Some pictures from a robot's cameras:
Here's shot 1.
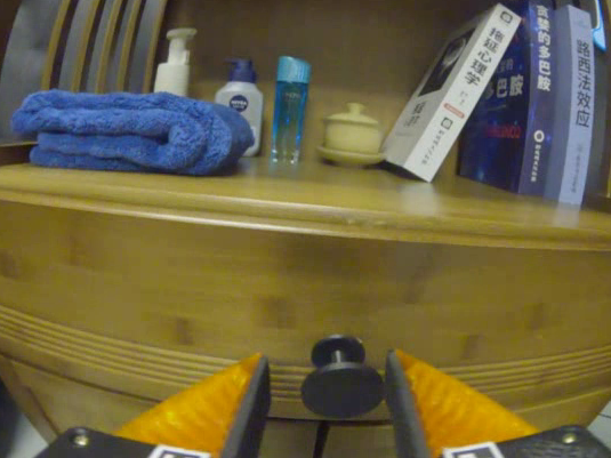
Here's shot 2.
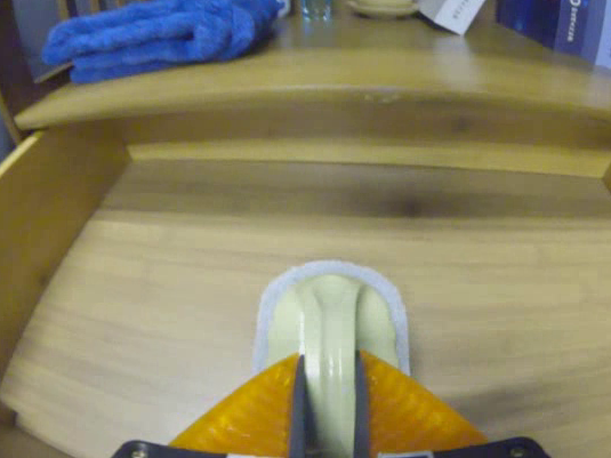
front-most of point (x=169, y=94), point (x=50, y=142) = point (x=169, y=94)
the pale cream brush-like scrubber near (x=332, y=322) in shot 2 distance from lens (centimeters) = 15.1
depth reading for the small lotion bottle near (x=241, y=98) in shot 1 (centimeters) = 43.2
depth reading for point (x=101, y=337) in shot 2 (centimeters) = 21.9
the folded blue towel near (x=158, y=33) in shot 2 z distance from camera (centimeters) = 21.2
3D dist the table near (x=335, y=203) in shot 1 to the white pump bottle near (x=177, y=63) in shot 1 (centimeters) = 37.3
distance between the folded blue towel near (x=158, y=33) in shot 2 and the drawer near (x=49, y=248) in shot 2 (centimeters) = 21.0
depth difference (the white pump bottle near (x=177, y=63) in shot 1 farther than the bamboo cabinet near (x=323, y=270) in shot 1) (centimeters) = 24.2
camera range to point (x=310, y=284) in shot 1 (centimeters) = 17.5
